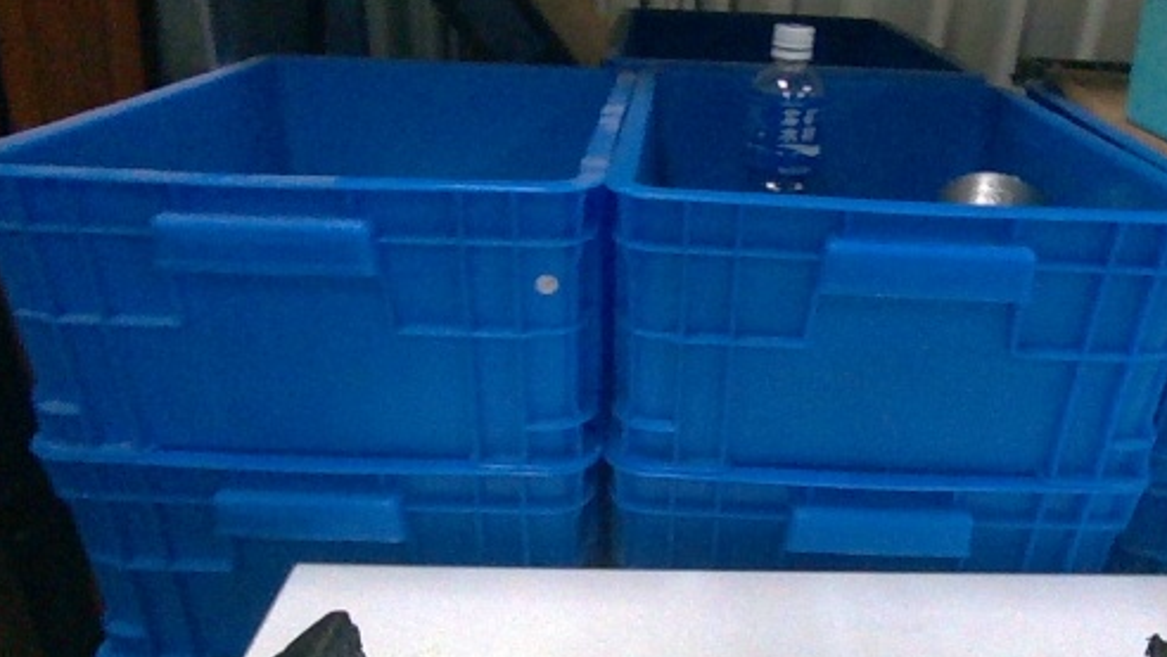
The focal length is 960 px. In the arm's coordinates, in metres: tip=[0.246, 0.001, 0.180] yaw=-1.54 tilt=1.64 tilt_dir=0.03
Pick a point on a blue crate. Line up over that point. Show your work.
Blue crate: at (266, 254)
Going straight down, the gripper lands: below the image
Error right in the image ≈ -0.203 m
Error up in the image ≈ 0.364 m
Image right, in the arm's axes = (cos(yaw), sin(yaw)) = (cos(-1.54), sin(-1.54)) = (0.031, -1.000)
Image up, in the arm's axes = (-sin(yaw), cos(yaw)) = (1.000, 0.031)
Move = error right * image right + error up * image up = -0.203 * (0.031, -1.000) + 0.364 * (1.000, 0.031) = (0.358, 0.214) m
Target = tip + move = (0.246, 0.001) + (0.358, 0.214) = (0.604, 0.215) m
Distance to move = sqrt(0.358^2 + 0.214^2) = 0.417 m
Lined up already (within 0.02 m)? 0.417 >= 0.02, so no
